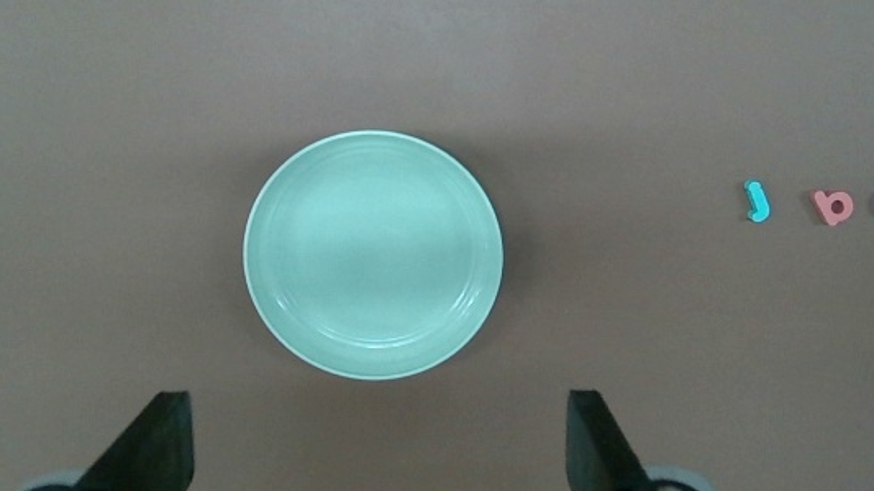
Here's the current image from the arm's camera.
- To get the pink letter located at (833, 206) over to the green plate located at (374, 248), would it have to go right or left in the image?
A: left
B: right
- A
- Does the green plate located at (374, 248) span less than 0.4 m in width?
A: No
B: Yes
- B
